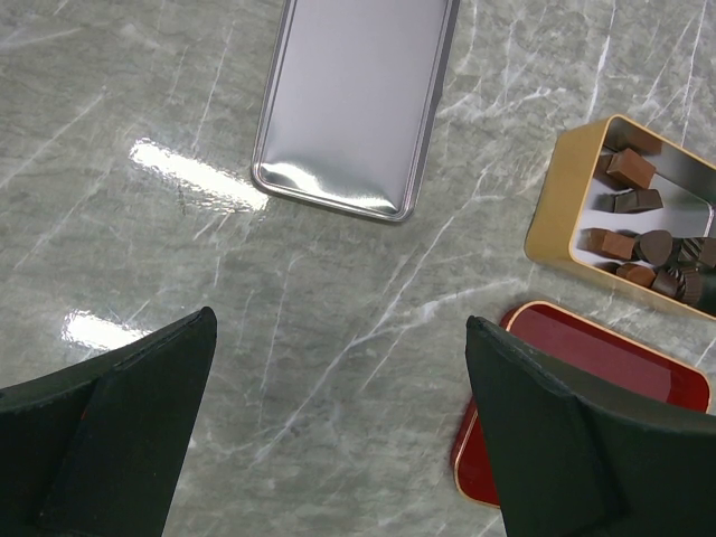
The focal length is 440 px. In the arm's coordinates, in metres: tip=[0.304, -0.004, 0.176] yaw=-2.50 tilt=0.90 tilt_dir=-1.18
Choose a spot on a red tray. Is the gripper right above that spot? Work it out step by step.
Red tray: at (548, 327)
Where the gripper would land: (277, 290)
Error right in the image: about 0.226 m
Error up in the image: about -0.032 m
Image right, in the arm's axes = (cos(yaw), sin(yaw)) = (cos(-2.50), sin(-2.50)) = (-0.801, -0.598)
Image up, in the arm's axes = (-sin(yaw), cos(yaw)) = (0.598, -0.801)
Move = error right * image right + error up * image up = 0.226 * (-0.801, -0.598) + (-0.032) * (0.598, -0.801) = (-0.200, -0.110) m
Goal = tip + move = (0.304, -0.004) + (-0.200, -0.110) = (0.104, -0.114) m
Distance to move = sqrt((-0.200)^2 + (-0.110)^2) = 0.228 m
Lined up (within 0.02 m)? 0.228 >= 0.02, so no
